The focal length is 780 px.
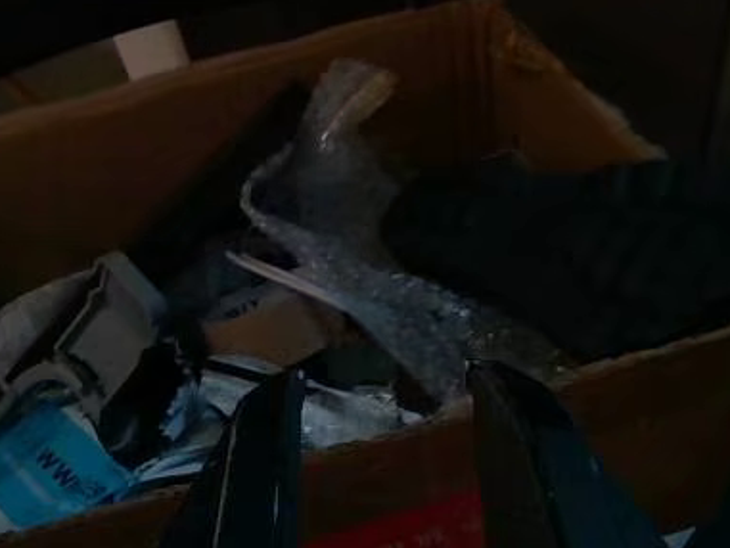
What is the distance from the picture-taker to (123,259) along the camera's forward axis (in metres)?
0.412

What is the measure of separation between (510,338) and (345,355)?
0.081 meters

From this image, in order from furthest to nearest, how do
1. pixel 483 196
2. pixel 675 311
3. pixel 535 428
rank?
1. pixel 483 196
2. pixel 675 311
3. pixel 535 428

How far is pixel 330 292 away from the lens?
0.395 metres

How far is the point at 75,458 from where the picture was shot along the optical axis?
381mm

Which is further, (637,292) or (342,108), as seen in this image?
(342,108)

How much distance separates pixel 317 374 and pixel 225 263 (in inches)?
3.52

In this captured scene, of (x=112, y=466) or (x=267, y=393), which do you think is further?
(x=112, y=466)

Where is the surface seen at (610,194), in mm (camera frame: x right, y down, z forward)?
(103, -34, 333)

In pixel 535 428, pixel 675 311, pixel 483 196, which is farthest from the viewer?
pixel 483 196

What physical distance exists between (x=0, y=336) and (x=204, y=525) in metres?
0.420

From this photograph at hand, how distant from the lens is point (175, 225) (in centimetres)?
43.9

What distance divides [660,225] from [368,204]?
0.161m

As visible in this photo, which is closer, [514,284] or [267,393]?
[267,393]

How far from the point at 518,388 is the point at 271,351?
0.302 metres

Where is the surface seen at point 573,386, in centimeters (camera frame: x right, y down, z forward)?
(6.9, 3.7, 26.2)

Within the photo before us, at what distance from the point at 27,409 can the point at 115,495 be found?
0.082 meters

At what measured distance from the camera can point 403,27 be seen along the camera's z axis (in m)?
0.475

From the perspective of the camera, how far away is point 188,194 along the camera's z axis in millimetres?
448

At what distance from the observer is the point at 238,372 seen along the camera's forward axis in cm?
37.8

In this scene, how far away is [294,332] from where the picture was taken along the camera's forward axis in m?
0.394

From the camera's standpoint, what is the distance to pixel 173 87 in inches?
18.46

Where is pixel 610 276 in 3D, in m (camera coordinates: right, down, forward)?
(0.097, 0.001, 0.314)
